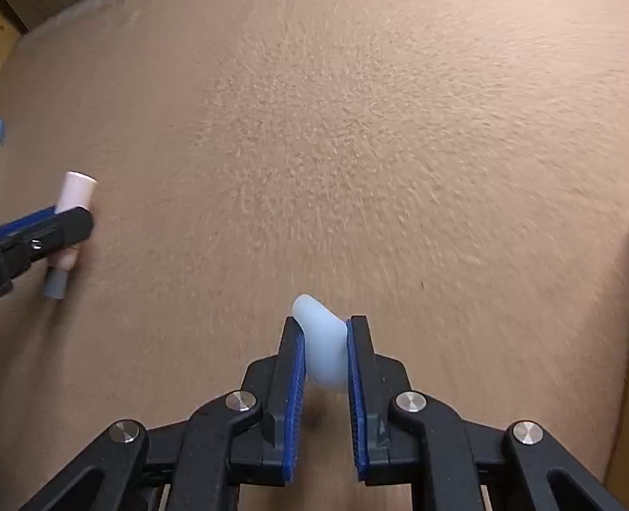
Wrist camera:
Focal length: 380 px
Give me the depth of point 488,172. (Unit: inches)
5.9
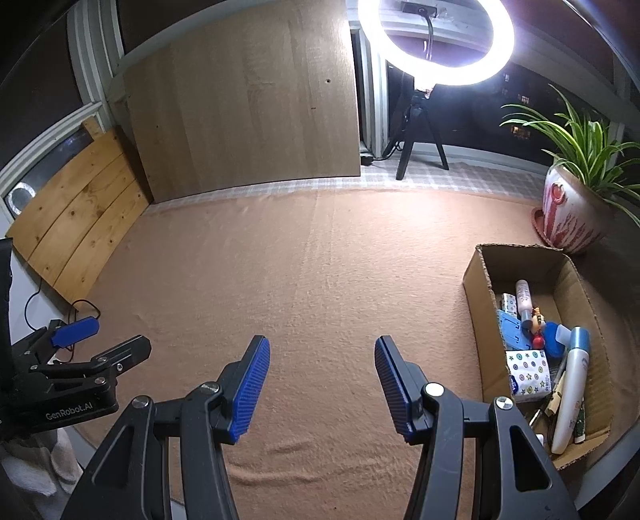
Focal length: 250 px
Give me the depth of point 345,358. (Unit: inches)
9.9
